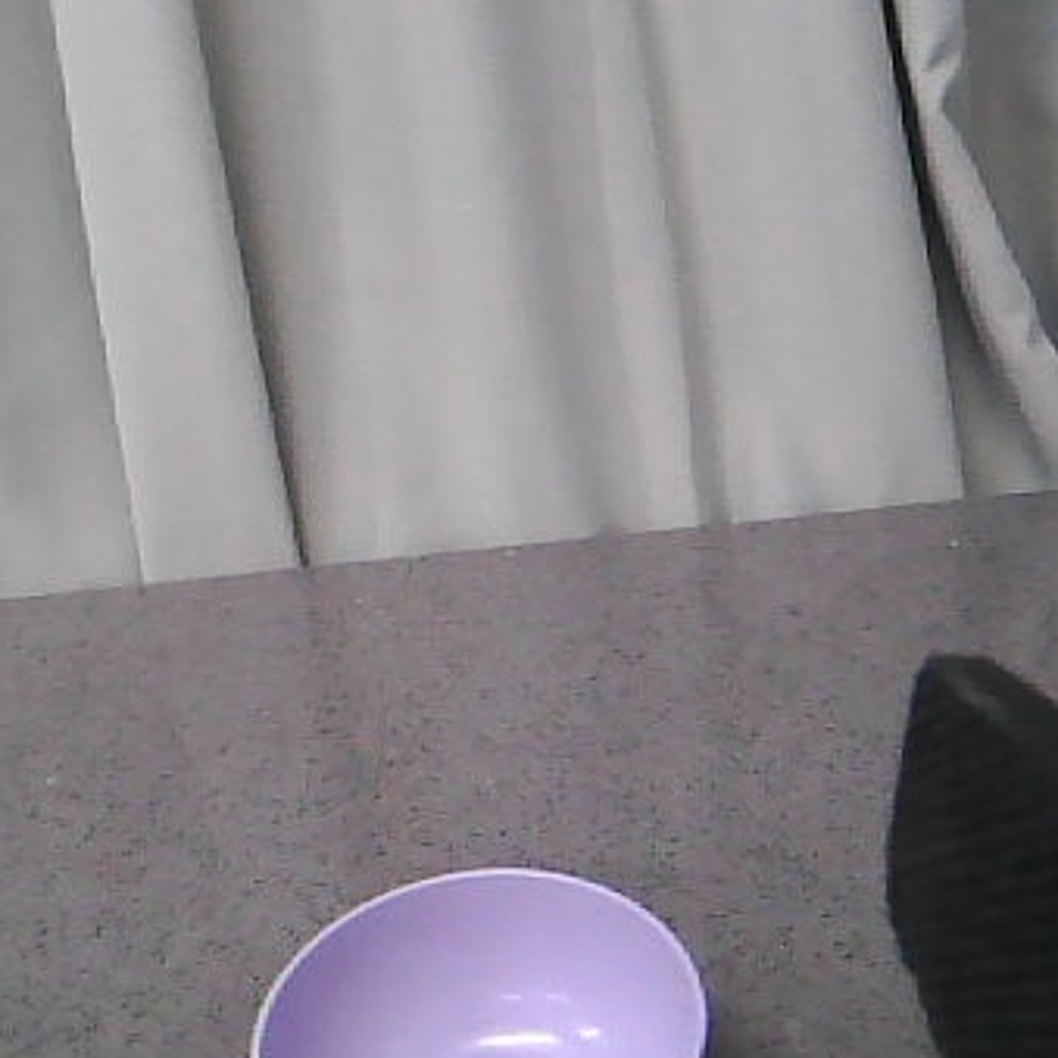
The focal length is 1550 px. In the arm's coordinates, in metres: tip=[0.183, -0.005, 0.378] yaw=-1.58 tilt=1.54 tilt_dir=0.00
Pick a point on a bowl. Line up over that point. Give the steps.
Bowl: at (482, 1031)
Where the gripper would land: below the picture
Gap right in the picture ≈ -0.017 m
Gap up in the picture ≈ 0.283 m
Picture right, in the arm's axes = (cos(yaw), sin(yaw)) = (cos(-1.58), sin(-1.58)) = (-0.009, -1.000)
Picture up, in the arm's axes = (-sin(yaw), cos(yaw)) = (1.000, -0.009)
Move = gap right × picture right + gap up × picture up = -0.017 × (-0.009, -1.000) + 0.283 × (1.000, -0.009) = (0.283, 0.014) m
New position = tip + move = (0.183, -0.005) + (0.283, 0.014) = (0.466, 0.009) m
Length of the move = √(0.283² + 0.014²) = 0.283 m
Lined up already (within 0.02 m)? 0.283 ≥ 0.02, so no
